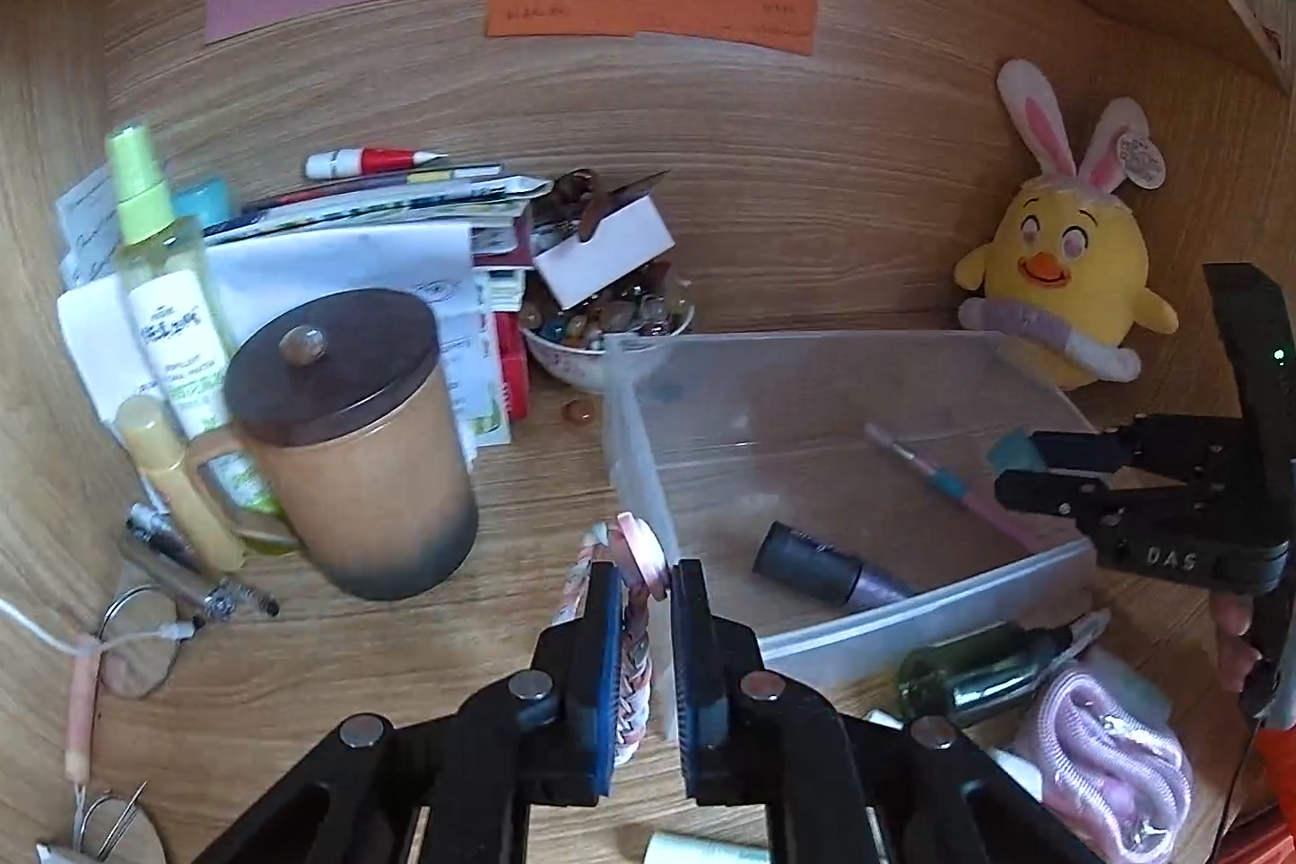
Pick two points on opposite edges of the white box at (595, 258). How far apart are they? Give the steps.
Physical size ≈ 7.2 cm
Edges: (548, 285), (663, 220)
Size in pixels = √((663 - 548)² + (285 - 220)²) = 132 px
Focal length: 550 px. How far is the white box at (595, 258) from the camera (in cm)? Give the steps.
Depth = focal length × physical size / size in pixels = 550 × 7.2 / 132 = 30.0 cm
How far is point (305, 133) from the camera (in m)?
0.245
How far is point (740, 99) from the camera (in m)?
0.306
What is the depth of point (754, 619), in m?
0.232
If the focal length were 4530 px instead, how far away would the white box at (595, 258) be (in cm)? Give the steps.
Depth = focal length × physical size / size in pixels = 4530 × 7.2 / 132 = 247.1 cm
